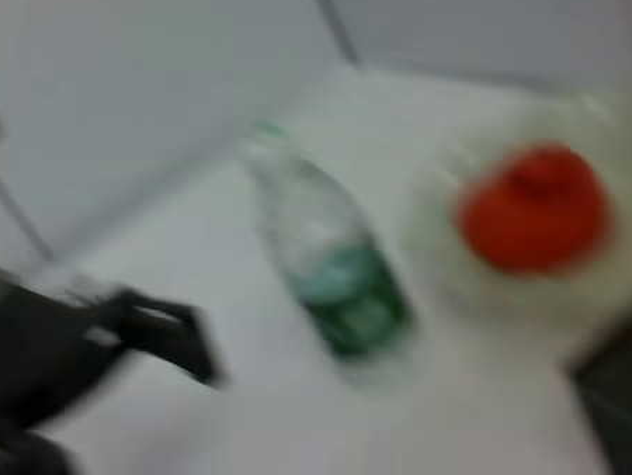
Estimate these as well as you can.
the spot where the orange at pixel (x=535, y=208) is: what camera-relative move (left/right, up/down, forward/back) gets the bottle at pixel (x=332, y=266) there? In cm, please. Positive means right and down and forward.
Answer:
(12.5, -2.9, 3.7)
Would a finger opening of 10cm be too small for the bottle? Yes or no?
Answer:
No.
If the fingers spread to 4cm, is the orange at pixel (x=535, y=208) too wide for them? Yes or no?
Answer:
Yes.
